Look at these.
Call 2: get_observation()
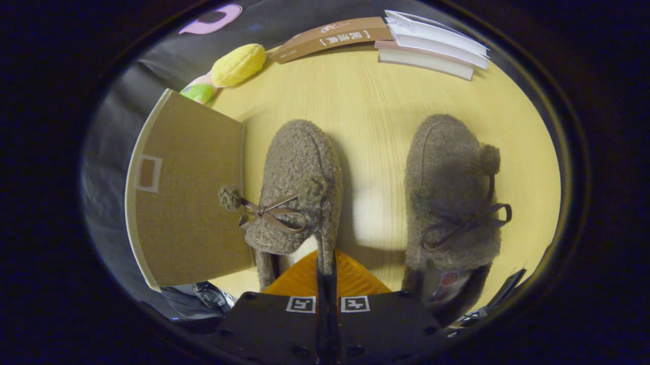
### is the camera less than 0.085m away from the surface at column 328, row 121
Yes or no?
no

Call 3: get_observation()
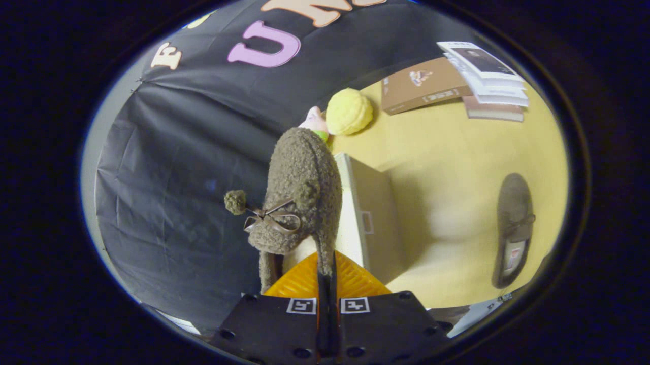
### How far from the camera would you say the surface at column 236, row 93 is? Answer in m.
0.669m

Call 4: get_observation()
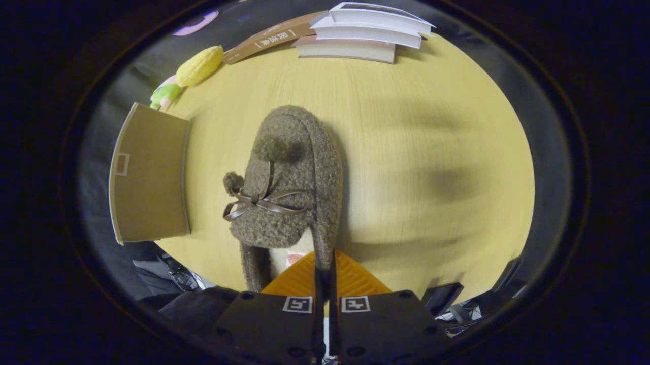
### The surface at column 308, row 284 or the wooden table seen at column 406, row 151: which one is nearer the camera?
the surface at column 308, row 284

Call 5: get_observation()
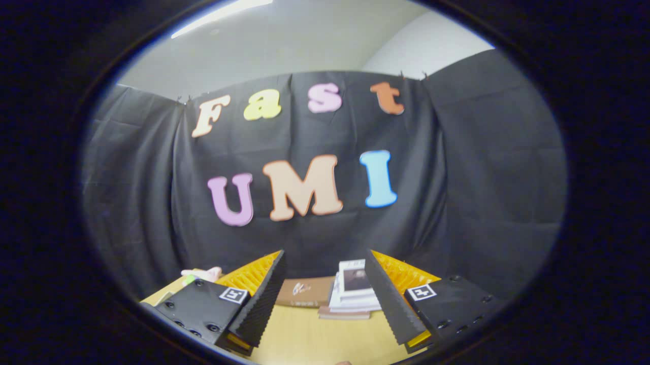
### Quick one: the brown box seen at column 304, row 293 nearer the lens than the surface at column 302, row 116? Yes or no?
yes

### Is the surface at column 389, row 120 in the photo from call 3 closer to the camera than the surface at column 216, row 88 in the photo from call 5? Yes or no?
yes

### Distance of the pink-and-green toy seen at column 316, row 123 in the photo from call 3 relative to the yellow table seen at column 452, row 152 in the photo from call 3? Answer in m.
0.471m

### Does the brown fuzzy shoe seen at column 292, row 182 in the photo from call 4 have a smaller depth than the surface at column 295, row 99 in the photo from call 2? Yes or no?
yes

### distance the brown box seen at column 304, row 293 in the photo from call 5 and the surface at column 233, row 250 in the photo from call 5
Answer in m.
0.571m

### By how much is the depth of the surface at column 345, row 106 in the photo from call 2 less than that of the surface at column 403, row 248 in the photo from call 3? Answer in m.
0.115m

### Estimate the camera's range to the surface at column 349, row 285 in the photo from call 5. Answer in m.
0.445m

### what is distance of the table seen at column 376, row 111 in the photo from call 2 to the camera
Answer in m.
0.183m

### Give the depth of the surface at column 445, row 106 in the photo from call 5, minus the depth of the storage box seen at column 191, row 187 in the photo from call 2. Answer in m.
0.517m

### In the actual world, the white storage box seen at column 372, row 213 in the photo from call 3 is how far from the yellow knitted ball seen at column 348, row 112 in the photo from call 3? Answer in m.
0.343m

